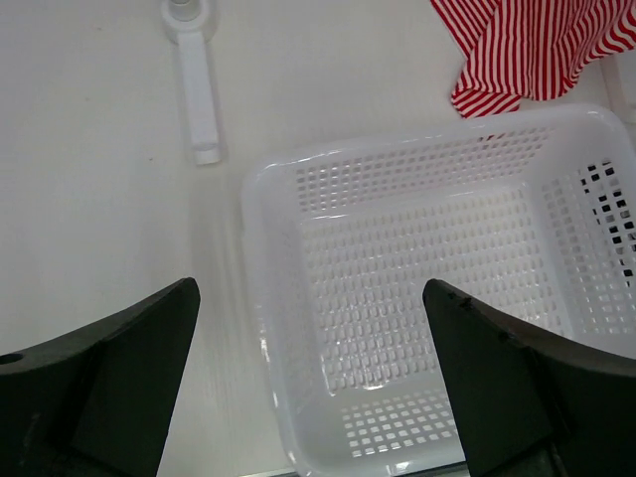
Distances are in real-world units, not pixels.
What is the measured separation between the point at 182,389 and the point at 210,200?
0.647 feet

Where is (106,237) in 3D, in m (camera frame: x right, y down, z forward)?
(-0.227, -0.005, 0.411)

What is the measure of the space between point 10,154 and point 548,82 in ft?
2.027

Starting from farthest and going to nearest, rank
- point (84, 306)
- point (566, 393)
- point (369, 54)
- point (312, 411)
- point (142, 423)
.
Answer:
point (369, 54)
point (84, 306)
point (312, 411)
point (142, 423)
point (566, 393)

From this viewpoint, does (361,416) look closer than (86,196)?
Yes

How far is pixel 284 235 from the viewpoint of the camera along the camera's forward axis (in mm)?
392

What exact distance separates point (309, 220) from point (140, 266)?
185mm

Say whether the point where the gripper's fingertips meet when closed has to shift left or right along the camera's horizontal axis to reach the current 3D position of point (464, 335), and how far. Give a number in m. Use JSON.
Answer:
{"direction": "right", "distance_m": 0.045}

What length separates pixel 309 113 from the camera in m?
0.447

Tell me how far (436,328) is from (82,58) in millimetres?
507

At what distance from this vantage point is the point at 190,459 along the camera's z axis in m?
0.374

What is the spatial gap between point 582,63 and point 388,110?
0.199 m

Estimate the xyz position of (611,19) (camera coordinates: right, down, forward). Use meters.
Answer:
(0.270, -0.206, 0.355)

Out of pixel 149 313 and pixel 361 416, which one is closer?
pixel 149 313

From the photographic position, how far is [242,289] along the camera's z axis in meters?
0.406

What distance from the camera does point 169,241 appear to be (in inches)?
16.24

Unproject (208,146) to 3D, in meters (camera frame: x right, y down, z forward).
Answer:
(-0.119, -0.102, 0.412)

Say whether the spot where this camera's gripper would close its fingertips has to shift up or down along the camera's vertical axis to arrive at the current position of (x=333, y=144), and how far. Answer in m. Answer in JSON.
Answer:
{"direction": "up", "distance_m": 0.103}

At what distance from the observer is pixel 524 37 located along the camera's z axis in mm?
456

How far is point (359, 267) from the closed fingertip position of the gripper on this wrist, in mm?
268

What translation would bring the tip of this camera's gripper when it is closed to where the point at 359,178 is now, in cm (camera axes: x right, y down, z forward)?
(4.0, -8.0, 22.0)

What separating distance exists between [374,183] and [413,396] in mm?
217

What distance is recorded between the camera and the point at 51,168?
42.2cm

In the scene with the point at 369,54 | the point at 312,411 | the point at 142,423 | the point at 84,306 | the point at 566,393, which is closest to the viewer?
the point at 566,393

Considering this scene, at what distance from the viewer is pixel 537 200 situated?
1.408ft

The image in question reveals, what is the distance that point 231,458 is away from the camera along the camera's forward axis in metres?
0.376

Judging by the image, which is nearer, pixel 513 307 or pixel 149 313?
pixel 149 313
